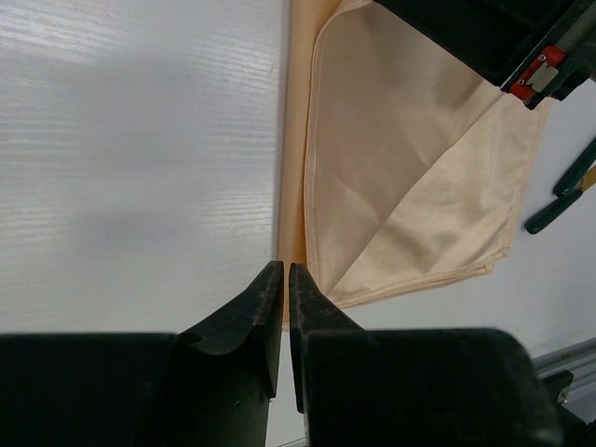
How far must I translate sideways so my jaws align with the dark handle at column 545, row 216 in mm? Just the number. Positive means right. 254
to reach the cloth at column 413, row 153 do the jaws go right? (Y/N) Y.
Teleop check — nudging the hand 300 mm forward, would it still be short of the cloth? (Y/N) N.
